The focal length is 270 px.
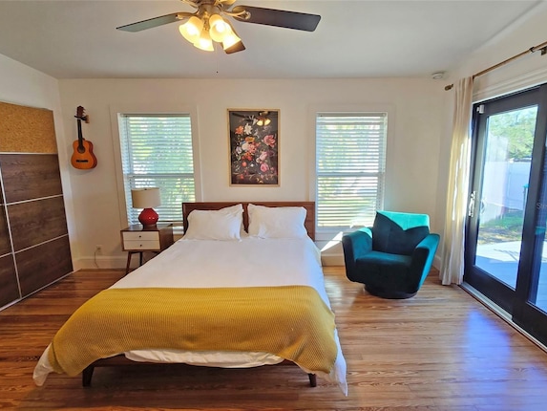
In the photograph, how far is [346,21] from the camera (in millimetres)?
2118

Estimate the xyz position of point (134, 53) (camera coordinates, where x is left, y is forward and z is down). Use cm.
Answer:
(136, 261, -149)

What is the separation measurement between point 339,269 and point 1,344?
3.46 meters

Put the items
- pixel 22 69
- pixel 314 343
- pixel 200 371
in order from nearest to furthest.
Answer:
pixel 314 343 < pixel 200 371 < pixel 22 69

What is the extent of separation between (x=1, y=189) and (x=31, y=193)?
329mm

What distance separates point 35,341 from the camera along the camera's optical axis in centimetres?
218

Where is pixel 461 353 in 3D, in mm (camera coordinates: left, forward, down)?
(-1399, 2066, 1099)

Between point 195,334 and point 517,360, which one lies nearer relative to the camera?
point 195,334

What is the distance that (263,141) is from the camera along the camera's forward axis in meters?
3.52

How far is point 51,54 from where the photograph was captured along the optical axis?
2590 mm

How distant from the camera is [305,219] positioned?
3554 mm

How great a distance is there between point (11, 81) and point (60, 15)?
4.64ft

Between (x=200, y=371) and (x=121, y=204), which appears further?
(x=121, y=204)

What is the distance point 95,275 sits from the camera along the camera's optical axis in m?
3.48

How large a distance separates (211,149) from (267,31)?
1663 millimetres

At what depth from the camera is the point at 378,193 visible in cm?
374

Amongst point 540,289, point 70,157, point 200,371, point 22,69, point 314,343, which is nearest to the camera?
point 314,343

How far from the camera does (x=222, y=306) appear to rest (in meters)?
1.64

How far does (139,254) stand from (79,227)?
0.89m

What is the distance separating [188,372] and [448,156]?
356 centimetres

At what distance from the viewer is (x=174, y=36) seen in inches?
91.0

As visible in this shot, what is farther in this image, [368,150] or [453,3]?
[368,150]

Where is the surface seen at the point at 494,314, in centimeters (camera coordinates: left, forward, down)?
(-203, 257, 101)
